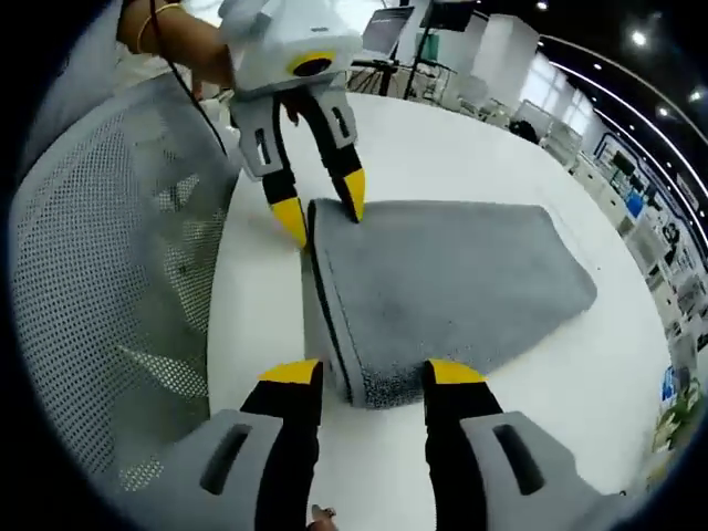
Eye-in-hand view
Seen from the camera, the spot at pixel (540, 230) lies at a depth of 25.7 centimeters.
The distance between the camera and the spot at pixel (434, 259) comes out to 19.5 centimeters.
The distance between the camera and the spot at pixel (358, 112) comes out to 44.4 centimeters.
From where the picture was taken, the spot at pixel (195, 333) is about 12.7 centimeters away.
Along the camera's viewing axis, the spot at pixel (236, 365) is 12.3 centimeters out.
